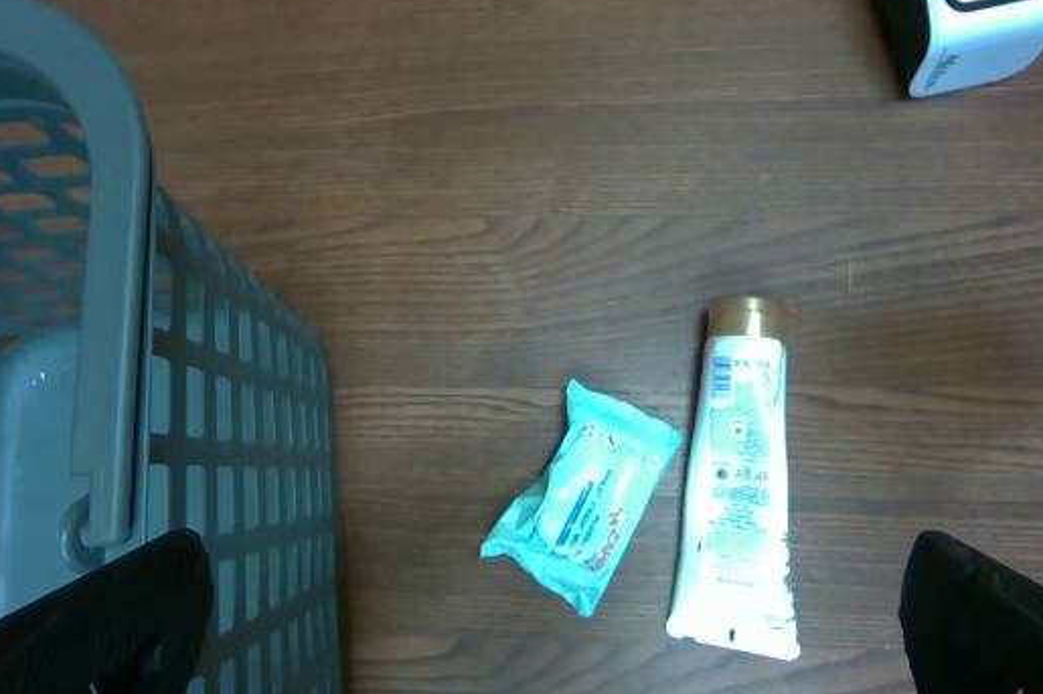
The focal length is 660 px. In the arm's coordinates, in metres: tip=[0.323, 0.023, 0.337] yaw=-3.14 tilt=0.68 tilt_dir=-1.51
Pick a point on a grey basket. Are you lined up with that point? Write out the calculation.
Grey basket: at (112, 421)
Spot straight below the gripper: (566, 506)
Gap right in the image ≈ -0.114 m
Gap up in the image ≈ 0.026 m
Image right, in the arm's axes = (cos(yaw), sin(yaw)) = (cos(-3.14), sin(-3.14)) = (-1.000, -0.002)
Image up, in the arm's axes = (-sin(yaw), cos(yaw)) = (0.002, -1.000)
Move = gap right × image right + gap up × image up = -0.114 × (-1.000, -0.002) + 0.026 × (0.002, -1.000) = (0.114, -0.026) m
Goal = tip + move = (0.323, 0.023) + (0.114, -0.026) = (0.437, -0.003) m
Length of the move = √(0.114² + (-0.026)²) = 0.117 m
Lined up (within 0.02 m)? 0.117 ≥ 0.02, so no
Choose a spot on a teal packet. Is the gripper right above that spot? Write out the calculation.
Teal packet: at (564, 529)
Spot straight below the gripper: (566, 506)
Gap right in the image ≈ -0.001 m
Gap up in the image ≈ -0.013 m
Image right, in the arm's axes = (cos(yaw), sin(yaw)) = (cos(-3.14), sin(-3.14)) = (-1.000, -0.002)
Image up, in the arm's axes = (-sin(yaw), cos(yaw)) = (0.002, -1.000)
Move = gap right × image right + gap up × image up = -0.001 × (-1.000, -0.002) + (-0.013) × (0.002, -1.000) = (0.001, 0.013) m
Goal = tip + move = (0.323, 0.023) + (0.001, 0.013) = (0.324, 0.036) m
Length of the move = √(0.001² + 0.013²) = 0.013 m
Lined up (within 0.02 m)? 0.013 < 0.02, so yes
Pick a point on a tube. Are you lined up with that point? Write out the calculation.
Tube: at (734, 599)
Spot straight below the gripper: (566, 506)
Gap right in the image ≈ 0.099 m
Gap up in the image ≈ -0.052 m
Image right, in the arm's axes = (cos(yaw), sin(yaw)) = (cos(-3.14), sin(-3.14)) = (-1.000, -0.002)
Image up, in the arm's axes = (-sin(yaw), cos(yaw)) = (0.002, -1.000)
Move = gap right × image right + gap up × image up = 0.099 × (-1.000, -0.002) + (-0.052) × (0.002, -1.000) = (-0.099, 0.052) m
Goal = tip + move = (0.323, 0.023) + (-0.099, 0.052) = (0.224, 0.075) m
Length of the move = √((-0.099)² + 0.052²) = 0.112 m
Lined up (within 0.02 m)? 0.112 ≥ 0.02, so no
